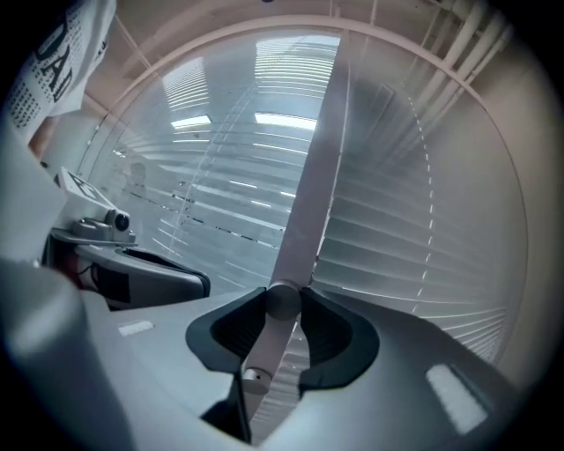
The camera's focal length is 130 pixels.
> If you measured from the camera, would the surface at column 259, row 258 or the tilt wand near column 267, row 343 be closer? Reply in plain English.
The tilt wand near column 267, row 343 is nearer.
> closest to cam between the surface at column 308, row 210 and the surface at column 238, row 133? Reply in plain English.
The closer one is the surface at column 308, row 210.
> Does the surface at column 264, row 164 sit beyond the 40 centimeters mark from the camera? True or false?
False
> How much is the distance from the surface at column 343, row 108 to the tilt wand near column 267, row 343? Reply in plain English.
26.8 centimeters or so.
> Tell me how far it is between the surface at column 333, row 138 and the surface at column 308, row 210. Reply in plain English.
Estimated: 8.2 centimeters.
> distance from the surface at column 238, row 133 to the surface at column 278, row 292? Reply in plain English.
My estimate is 23.6 centimeters.
